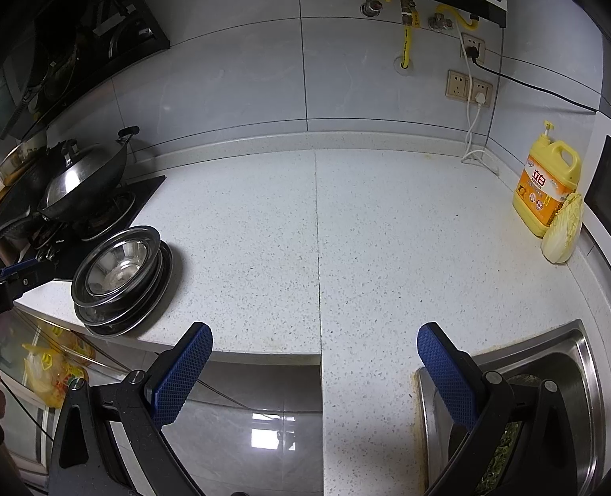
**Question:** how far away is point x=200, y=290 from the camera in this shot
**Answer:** Estimated at 32.2 centimeters.

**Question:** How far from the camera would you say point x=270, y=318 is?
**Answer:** 28.7 centimeters from the camera.

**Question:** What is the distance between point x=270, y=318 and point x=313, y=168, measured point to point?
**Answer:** Somewhere around 39.2 centimeters.

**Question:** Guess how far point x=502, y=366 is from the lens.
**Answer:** 20.0 centimeters from the camera.

